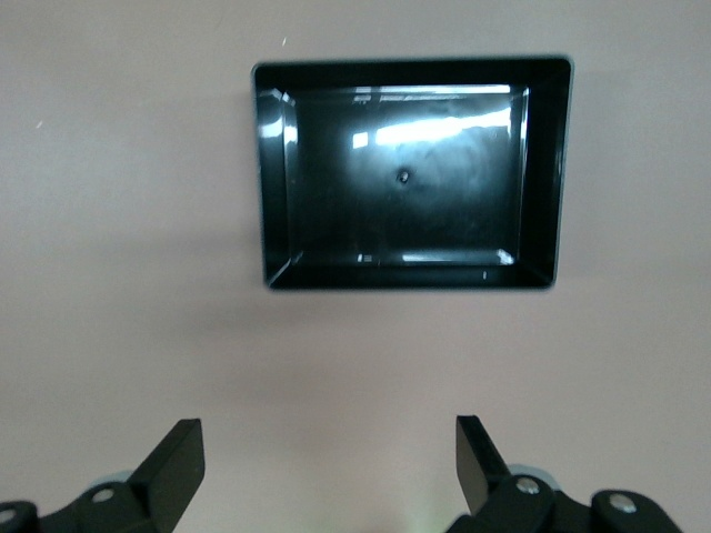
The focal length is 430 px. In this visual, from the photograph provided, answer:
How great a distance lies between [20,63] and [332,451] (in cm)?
66.9

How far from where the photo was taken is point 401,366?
1.982 feet

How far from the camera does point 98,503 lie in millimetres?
100

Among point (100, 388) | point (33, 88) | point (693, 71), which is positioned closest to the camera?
point (693, 71)

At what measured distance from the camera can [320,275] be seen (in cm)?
55.1

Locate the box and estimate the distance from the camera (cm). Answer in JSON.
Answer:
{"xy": [404, 211], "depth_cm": 55.7}

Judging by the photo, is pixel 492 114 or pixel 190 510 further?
pixel 190 510

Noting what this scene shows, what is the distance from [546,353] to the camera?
0.587 meters

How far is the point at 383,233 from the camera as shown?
1.853 feet

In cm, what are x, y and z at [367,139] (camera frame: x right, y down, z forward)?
(1.1, -16.2, 54.0)

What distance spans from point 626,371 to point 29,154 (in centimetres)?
85.8

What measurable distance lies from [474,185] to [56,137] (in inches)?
21.65

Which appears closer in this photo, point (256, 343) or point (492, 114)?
point (492, 114)

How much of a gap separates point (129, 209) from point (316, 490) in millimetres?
494

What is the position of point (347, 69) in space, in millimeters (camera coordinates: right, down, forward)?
(-12, -211, 455)

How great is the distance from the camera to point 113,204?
576 mm

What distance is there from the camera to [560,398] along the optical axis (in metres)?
0.601

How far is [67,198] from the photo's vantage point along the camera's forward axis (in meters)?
0.578
